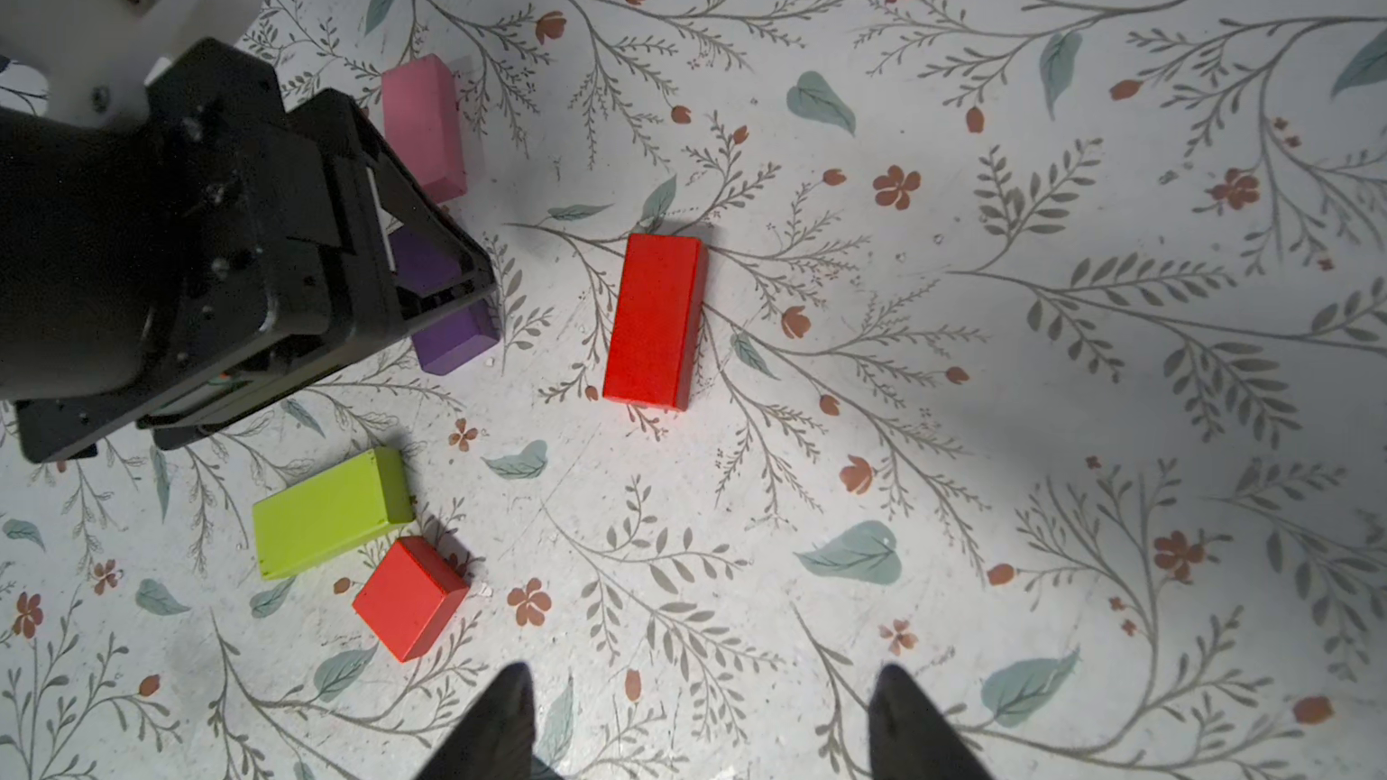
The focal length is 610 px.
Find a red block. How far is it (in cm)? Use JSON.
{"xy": [653, 346], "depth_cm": 22.2}
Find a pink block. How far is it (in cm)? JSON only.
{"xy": [418, 90], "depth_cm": 27.0}
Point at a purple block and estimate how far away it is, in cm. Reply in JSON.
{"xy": [473, 338], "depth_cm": 24.1}
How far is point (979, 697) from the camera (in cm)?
19.1
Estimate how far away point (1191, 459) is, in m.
0.191
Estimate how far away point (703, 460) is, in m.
0.225
